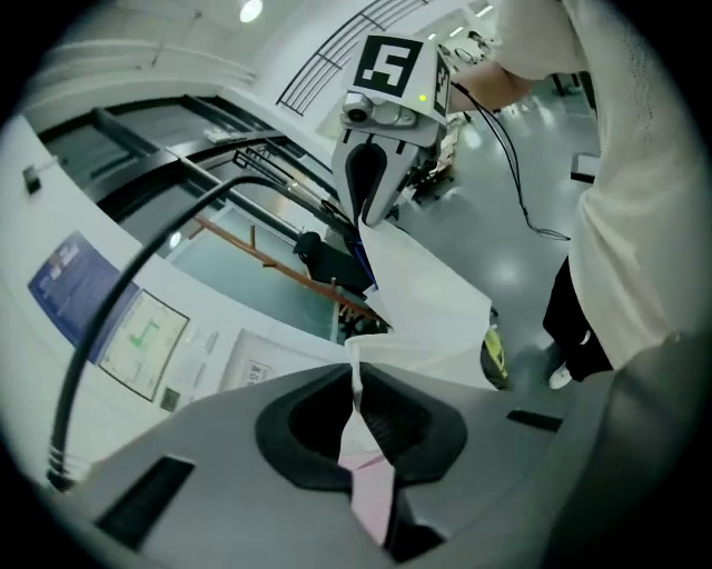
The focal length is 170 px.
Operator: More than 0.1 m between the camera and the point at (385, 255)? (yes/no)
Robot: Yes
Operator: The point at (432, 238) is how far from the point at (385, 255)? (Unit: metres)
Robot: 2.447 m
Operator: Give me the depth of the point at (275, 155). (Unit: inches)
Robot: 88.9 in
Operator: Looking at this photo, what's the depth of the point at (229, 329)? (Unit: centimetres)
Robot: 51.2 cm
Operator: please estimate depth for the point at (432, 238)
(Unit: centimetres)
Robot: 229.1 cm
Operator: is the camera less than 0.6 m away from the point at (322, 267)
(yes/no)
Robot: No
